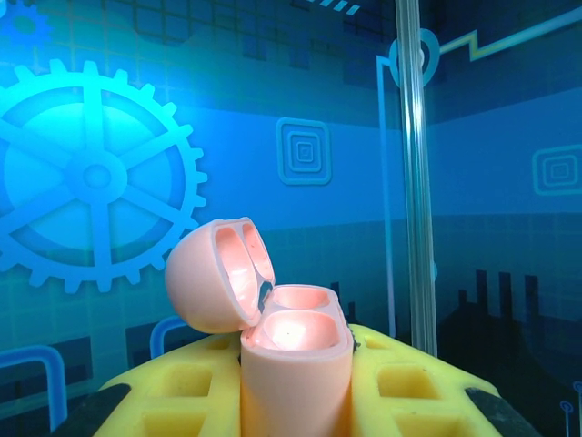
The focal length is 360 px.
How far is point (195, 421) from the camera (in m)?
0.060
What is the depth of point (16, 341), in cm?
39.5
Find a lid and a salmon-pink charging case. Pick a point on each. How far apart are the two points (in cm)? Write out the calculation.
Lid: at (219, 268), depth ~ 7.3 cm
Salmon-pink charging case: at (304, 364), depth ~ 6.1 cm
Gap across the image ~ 2.3 cm
Depth gap = 7.3 - 6.1 = 1.2 cm
Total distance = sqrt(gap across the image**2 + depth gap**2) = sqrt(2.3**2 + 1.2**2) = 2.6 cm
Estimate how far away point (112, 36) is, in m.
0.457
